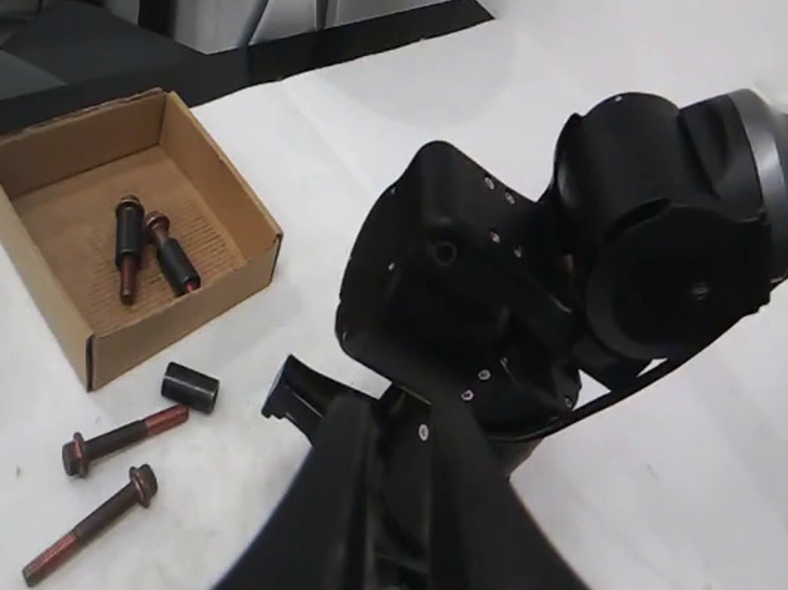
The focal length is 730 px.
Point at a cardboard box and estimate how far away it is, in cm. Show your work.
Position in the image: (238, 197)
Opposite edges: (20, 279), (227, 157)
Size in the image = √((227 - 20)² + (279 - 157)²) = 240 px
Real size ≈ 14.8 cm
Depth = focal length × real size / size in the image = 730 × 14.8 / 240 = 45.0 cm
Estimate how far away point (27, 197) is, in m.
0.49
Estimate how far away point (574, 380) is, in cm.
29.0
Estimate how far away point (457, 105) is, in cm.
71.3
